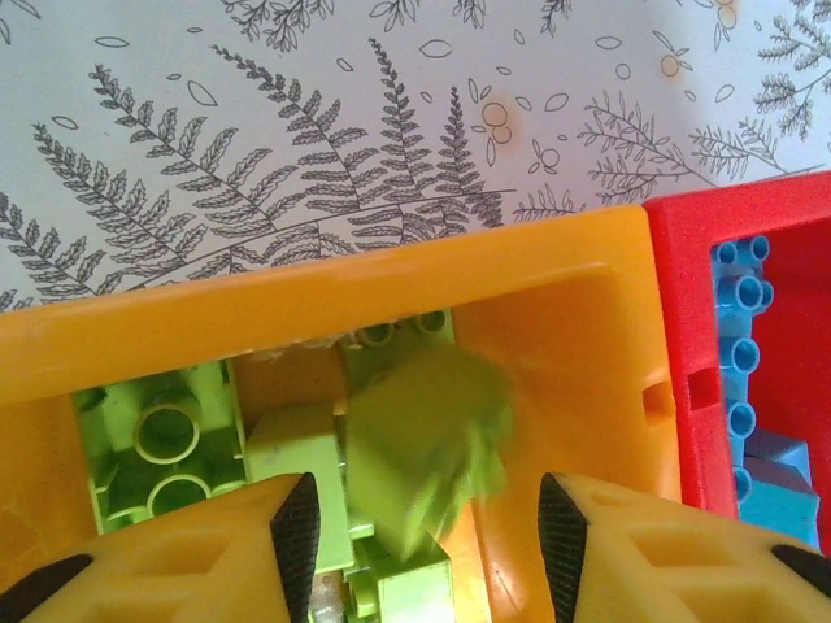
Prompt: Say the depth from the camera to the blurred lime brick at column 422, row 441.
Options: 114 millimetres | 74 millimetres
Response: 114 millimetres

